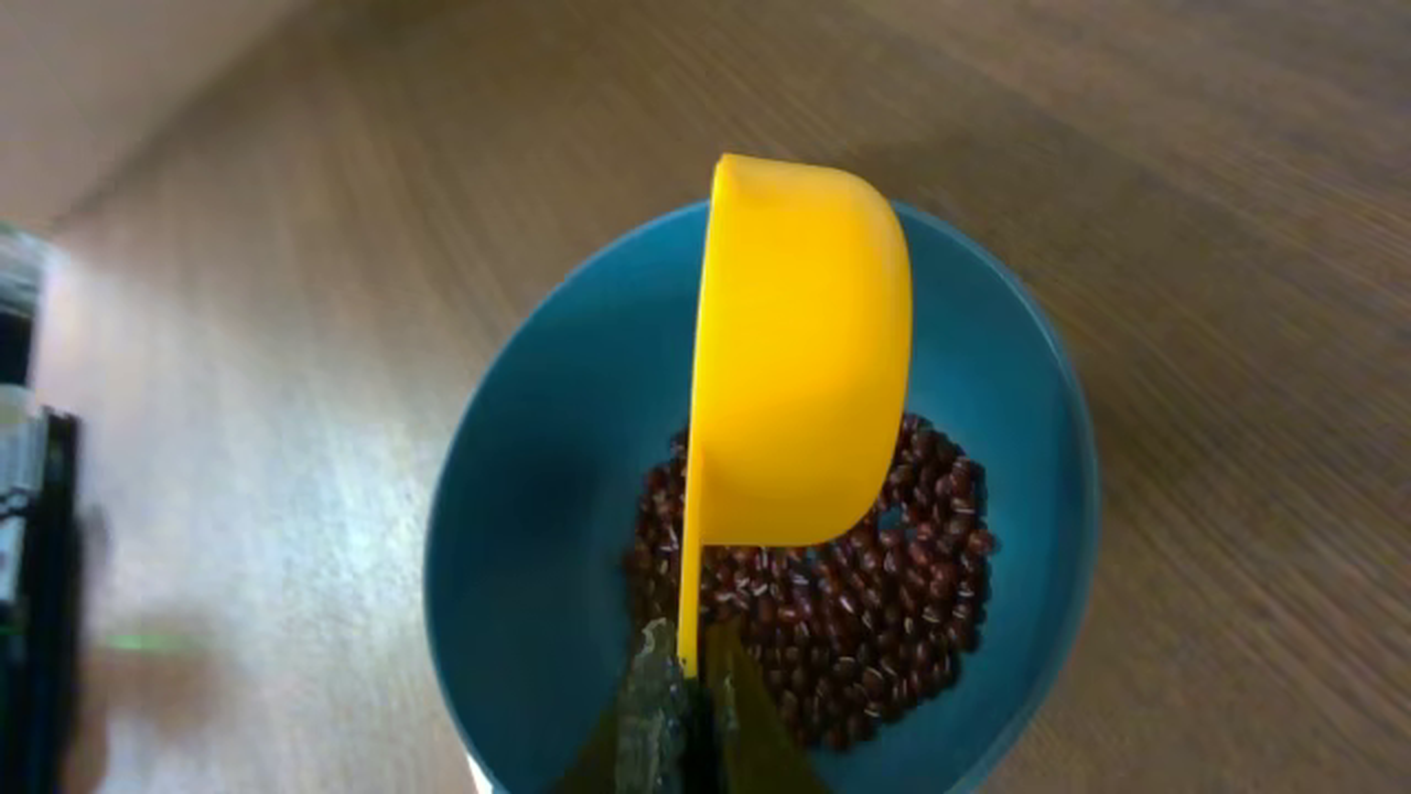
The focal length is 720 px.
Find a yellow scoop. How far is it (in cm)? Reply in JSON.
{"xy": [805, 272], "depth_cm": 10.2}
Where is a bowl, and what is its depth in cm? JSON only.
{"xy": [576, 415], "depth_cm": 24.1}
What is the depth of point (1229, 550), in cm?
20.9
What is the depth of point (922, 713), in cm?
18.6
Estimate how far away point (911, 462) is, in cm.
21.3
